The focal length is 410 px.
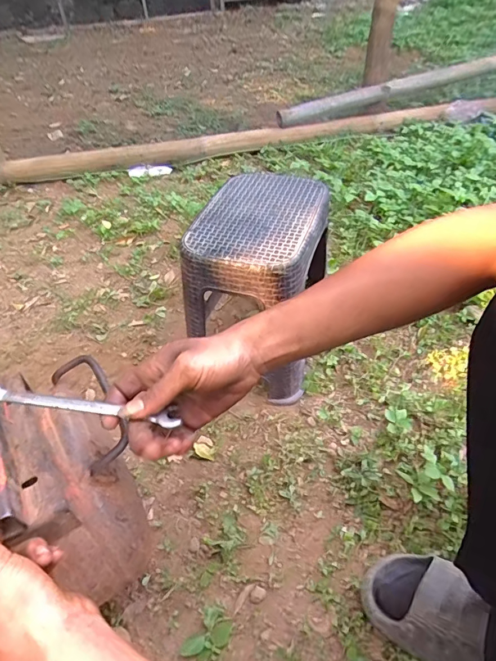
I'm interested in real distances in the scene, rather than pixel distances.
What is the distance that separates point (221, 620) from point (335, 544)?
18.3 cm

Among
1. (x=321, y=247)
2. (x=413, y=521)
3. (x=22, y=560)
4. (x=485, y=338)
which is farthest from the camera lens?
(x=321, y=247)

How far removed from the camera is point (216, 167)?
55.33 inches

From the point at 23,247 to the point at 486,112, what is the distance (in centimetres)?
132.5

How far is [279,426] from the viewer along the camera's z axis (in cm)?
72.0

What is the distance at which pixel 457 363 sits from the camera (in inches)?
29.04

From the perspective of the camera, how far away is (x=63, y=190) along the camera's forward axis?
1299 mm

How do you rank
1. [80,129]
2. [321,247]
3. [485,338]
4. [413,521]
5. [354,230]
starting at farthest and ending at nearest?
[80,129] > [354,230] > [321,247] > [413,521] > [485,338]

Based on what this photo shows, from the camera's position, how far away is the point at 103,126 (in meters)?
1.644

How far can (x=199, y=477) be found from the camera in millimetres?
662

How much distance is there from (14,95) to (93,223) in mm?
1185

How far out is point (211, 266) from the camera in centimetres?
60.0

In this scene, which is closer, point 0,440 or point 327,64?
point 0,440

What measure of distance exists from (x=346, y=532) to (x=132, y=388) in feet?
1.376

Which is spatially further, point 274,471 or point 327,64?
point 327,64

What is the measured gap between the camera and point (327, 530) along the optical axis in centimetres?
60.4

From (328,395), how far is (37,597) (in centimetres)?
58.3

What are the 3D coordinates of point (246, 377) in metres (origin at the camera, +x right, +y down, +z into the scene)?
(-0.001, 0.042, 0.367)

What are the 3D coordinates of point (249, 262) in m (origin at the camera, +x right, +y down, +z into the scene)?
(0.003, -0.097, 0.584)

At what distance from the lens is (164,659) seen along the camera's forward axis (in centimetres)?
51.0

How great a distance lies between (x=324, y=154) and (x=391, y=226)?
517 mm

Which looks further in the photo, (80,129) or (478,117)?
(80,129)

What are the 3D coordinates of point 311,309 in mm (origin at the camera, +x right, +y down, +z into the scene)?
(55, -18, 359)
